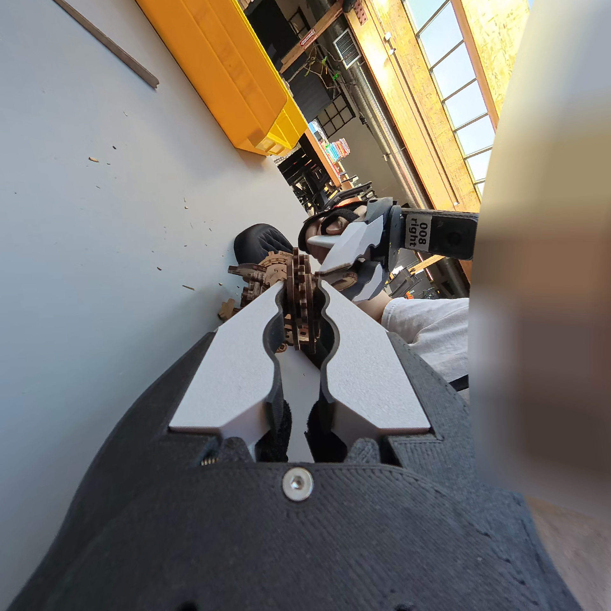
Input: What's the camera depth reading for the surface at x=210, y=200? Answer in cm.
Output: 24.3 cm
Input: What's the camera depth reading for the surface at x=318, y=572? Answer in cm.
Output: 4.0 cm
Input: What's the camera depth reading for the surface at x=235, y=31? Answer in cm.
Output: 31.8 cm
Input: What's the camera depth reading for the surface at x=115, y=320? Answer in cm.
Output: 11.6 cm
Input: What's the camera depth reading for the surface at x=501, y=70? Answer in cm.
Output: 317.7 cm
